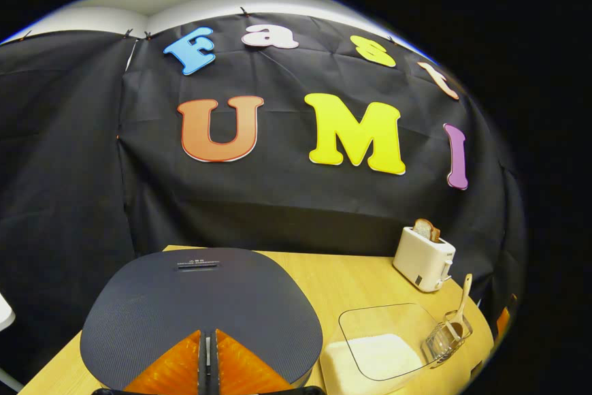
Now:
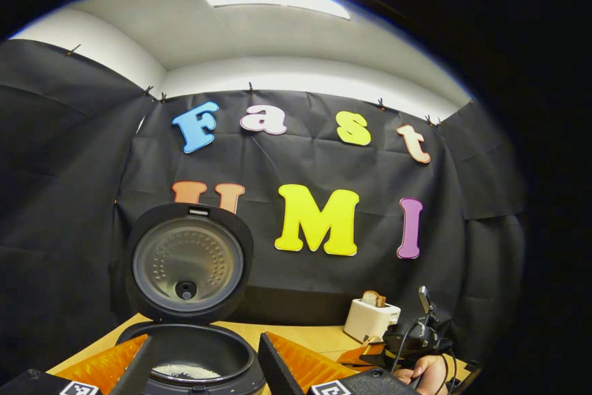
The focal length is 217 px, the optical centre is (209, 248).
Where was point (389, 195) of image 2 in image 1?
[430, 118]
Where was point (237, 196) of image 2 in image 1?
[255, 108]
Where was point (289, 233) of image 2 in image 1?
[325, 145]
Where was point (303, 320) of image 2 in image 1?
[349, 249]
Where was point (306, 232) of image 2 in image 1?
[345, 144]
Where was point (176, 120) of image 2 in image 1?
[168, 50]
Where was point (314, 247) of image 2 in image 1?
[356, 161]
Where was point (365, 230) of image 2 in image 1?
[411, 148]
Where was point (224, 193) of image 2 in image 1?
[239, 106]
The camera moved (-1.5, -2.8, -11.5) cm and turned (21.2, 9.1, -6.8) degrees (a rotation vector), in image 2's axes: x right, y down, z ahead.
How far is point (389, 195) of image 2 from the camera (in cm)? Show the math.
Match in image 1: (430, 118)
Lens distortion: too large to triangulate
Depth ≈ 67.2 cm
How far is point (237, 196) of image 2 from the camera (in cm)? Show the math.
Match in image 1: (255, 108)
Lens distortion: too large to triangulate
Depth ≈ 87.3 cm
